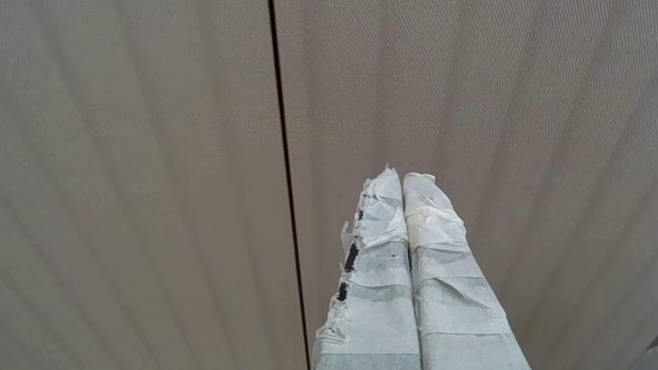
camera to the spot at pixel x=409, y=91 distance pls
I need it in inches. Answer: around 12.0 inches
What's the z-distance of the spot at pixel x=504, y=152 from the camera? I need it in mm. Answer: around 335 millimetres
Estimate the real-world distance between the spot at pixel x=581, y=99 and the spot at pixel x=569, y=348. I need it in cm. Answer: around 34.8 centimetres
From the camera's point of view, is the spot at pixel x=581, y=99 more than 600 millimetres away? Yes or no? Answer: no
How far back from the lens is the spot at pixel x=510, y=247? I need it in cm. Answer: around 40.2 centimetres
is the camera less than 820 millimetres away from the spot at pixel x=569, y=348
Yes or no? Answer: yes
